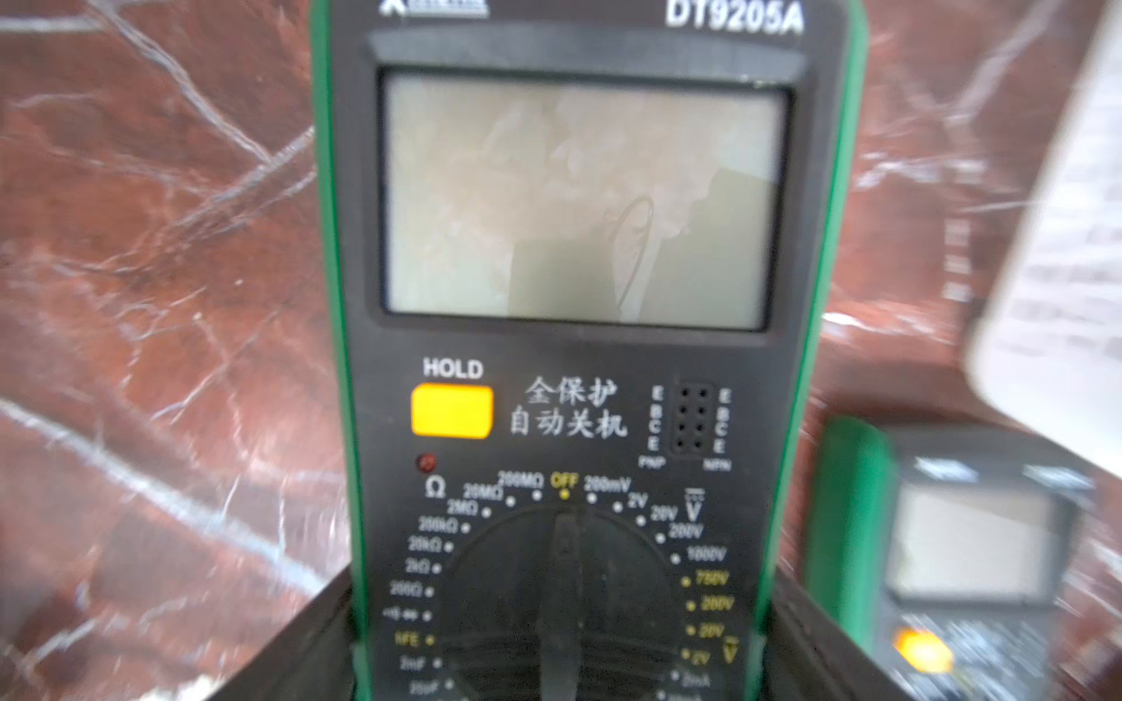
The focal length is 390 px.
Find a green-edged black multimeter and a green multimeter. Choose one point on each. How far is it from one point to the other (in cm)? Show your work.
Green-edged black multimeter: pixel (948, 509), depth ≈ 12.8 cm
Green multimeter: pixel (586, 164), depth ≈ 6.1 cm
Gap across the image ≈ 14.4 cm
Depth gap = 12.8 - 6.1 = 6.7 cm
Total distance = √(gap across the image² + depth gap²) = √(14.4² + 6.7²) = 15.9 cm
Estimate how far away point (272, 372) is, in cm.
12.5
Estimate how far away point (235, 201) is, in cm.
11.7
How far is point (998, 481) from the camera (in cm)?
12.7
